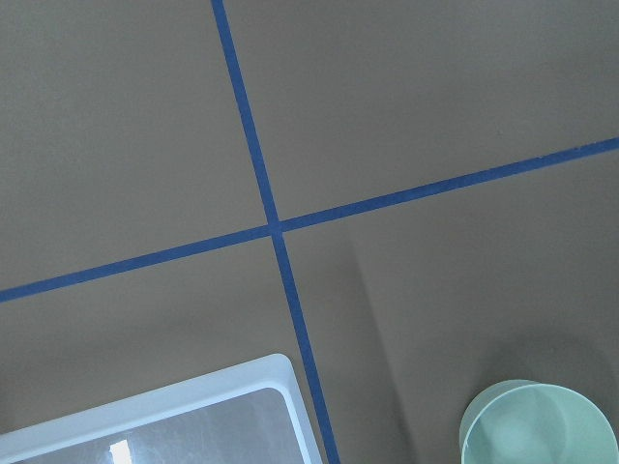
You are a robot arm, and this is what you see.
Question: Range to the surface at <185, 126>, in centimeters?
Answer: Approximately 38.0cm.

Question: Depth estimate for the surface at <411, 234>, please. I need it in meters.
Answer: Approximately 0.379m.

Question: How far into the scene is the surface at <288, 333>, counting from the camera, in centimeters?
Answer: Approximately 38.2cm.

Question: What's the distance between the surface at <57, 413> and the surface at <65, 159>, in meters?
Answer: Approximately 0.218m.

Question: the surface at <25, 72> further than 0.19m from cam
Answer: Yep.

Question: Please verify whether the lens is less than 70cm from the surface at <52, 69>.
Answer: Yep.

